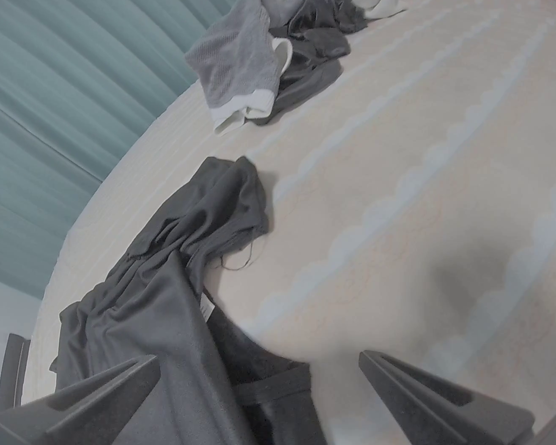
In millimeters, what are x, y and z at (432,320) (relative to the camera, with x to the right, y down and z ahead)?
(70, 41, 82)

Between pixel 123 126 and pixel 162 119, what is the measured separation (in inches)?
25.12

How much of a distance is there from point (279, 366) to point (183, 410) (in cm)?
7.5

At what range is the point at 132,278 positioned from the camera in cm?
20.3

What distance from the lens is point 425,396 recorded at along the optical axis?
0.160 feet

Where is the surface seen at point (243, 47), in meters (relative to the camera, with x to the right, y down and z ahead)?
(-0.040, -0.236, 0.252)

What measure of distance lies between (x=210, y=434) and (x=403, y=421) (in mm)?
102

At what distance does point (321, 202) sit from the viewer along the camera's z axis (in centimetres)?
15.1

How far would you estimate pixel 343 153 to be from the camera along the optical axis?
0.544 feet

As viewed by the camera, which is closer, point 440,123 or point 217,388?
point 217,388

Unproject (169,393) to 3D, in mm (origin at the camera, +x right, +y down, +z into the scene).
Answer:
(-73, 117, 112)

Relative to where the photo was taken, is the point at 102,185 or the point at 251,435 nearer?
the point at 251,435

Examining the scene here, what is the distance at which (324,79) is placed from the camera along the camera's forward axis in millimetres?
232

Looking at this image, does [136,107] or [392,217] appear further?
[136,107]

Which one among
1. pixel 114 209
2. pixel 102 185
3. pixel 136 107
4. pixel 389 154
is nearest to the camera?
pixel 389 154

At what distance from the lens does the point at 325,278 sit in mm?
119

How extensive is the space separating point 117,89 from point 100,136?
324 millimetres

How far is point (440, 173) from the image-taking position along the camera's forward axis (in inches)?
4.63

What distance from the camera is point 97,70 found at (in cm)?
88.8

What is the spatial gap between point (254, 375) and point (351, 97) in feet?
0.810

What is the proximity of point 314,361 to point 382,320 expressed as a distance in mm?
39

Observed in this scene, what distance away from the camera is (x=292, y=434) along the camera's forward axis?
2.90 inches

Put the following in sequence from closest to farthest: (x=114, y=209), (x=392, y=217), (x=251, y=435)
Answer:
(x=251, y=435) → (x=392, y=217) → (x=114, y=209)
